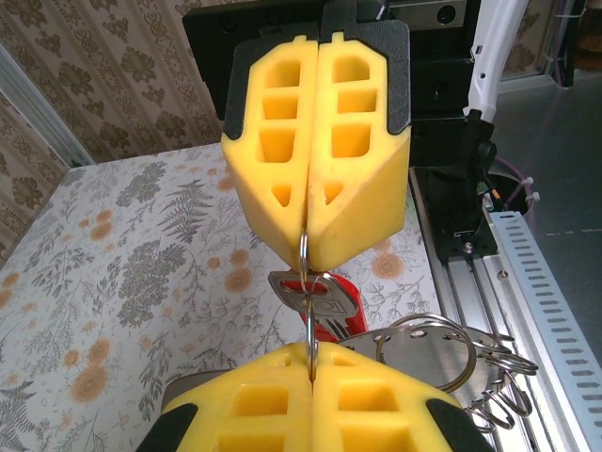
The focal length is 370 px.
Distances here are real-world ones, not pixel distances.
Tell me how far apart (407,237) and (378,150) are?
0.429 meters

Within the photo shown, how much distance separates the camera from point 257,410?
7.4 cm

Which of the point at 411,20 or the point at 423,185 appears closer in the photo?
the point at 411,20

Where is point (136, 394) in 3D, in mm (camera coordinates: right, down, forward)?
(-198, 198, 429)

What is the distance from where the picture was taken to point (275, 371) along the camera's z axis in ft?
0.246

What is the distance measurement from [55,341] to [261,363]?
558 millimetres

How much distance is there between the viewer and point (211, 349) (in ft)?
1.470

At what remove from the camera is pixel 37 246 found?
0.654 metres

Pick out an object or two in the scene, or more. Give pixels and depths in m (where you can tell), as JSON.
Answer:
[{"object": "keyring", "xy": [305, 274]}, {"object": "keys", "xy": [300, 294], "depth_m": 0.099}, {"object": "red tag", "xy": [356, 322]}]

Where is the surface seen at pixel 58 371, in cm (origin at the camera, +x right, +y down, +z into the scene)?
(-31.9, 18.8, 47.1)

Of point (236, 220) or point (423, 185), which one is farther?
point (236, 220)

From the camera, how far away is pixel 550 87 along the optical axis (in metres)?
0.654

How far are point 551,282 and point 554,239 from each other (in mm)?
65

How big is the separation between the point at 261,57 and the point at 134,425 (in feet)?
1.442

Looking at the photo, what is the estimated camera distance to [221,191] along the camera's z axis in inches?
25.50

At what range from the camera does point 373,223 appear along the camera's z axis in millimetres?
99

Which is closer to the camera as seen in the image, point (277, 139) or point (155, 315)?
point (277, 139)

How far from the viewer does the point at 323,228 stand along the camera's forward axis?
0.277 feet
